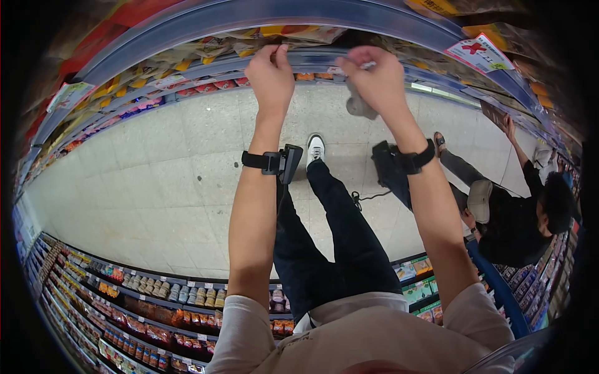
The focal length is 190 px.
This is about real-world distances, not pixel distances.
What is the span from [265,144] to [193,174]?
1110mm

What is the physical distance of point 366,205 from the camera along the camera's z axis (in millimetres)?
1466

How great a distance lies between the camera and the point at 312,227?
1.439 meters

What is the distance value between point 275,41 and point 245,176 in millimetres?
251

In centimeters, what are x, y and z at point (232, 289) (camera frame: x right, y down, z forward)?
(-10.6, 15.5, 24.2)

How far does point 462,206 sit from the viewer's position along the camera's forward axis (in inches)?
32.12

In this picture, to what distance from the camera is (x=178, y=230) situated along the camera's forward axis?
1361 millimetres

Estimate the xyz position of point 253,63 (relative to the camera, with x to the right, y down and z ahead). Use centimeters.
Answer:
(-8.0, -19.7, 25.6)

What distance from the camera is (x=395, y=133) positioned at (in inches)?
9.83

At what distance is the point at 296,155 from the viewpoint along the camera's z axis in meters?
0.338

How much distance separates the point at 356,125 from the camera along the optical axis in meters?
1.088

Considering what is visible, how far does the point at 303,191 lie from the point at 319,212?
0.643 ft

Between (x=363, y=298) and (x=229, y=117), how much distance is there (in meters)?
1.074

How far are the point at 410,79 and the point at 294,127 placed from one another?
71.3 centimetres

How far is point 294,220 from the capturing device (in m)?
0.787

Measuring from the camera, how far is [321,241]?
1.504m

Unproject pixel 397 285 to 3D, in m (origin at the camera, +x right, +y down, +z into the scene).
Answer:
(0.274, 0.289, 0.454)

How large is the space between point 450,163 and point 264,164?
140.1cm
